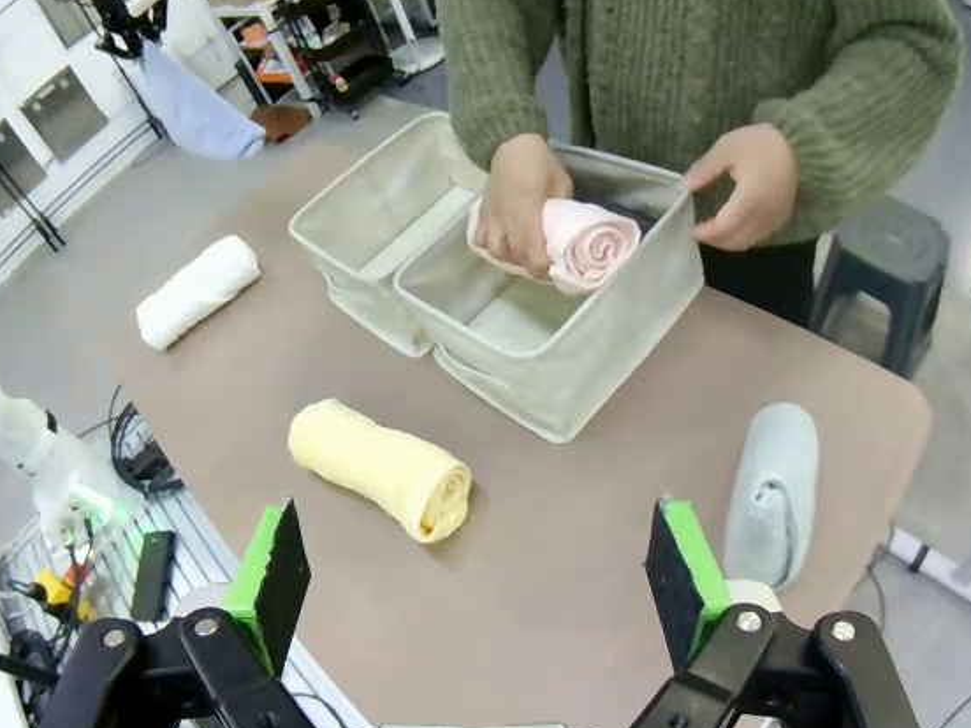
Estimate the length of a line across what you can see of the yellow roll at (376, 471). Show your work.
Real size ≈ 7.5 cm
Opposite edges: (362, 495), (402, 432)
Size in pixels = √((402 - 362)² + (495 - 432)²) = 75 px
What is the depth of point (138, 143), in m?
3.87
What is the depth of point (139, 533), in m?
0.93
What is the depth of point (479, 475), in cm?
66.0
